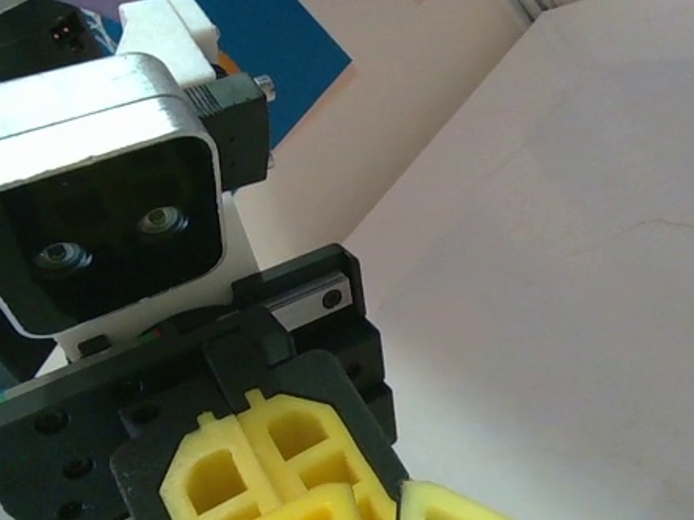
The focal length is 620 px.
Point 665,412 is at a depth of 29 centimeters.
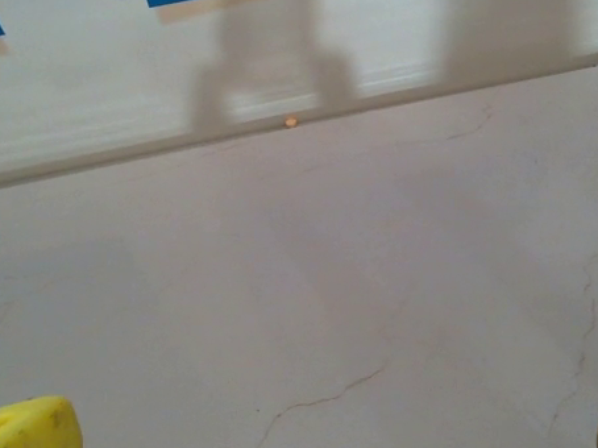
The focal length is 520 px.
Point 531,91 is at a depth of 51 centimeters.
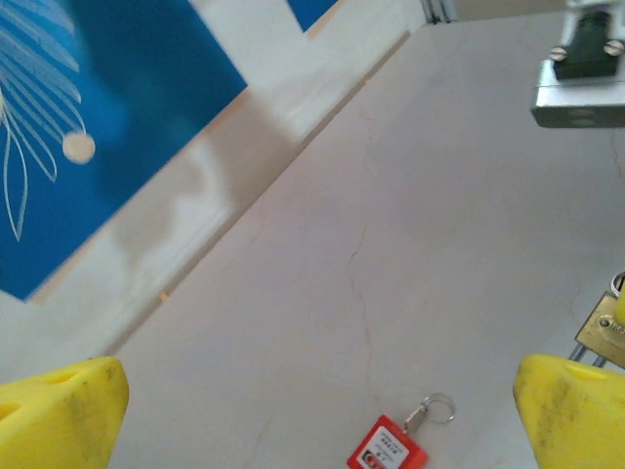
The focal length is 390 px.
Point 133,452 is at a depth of 41 centimeters.
